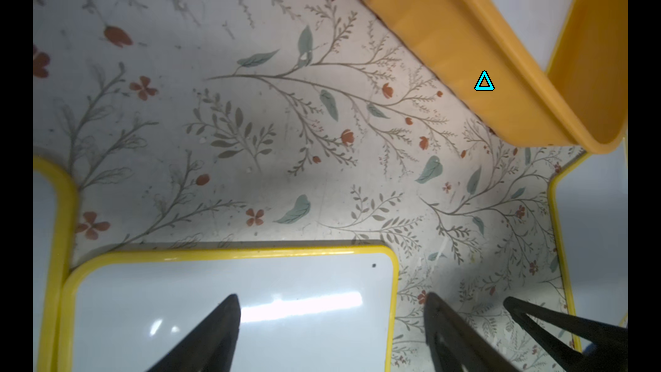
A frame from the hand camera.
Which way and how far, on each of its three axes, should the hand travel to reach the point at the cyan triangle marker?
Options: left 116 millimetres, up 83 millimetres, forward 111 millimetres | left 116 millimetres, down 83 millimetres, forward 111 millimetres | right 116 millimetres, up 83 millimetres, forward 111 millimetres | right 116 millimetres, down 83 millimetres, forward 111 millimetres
right 116 millimetres, up 83 millimetres, forward 111 millimetres
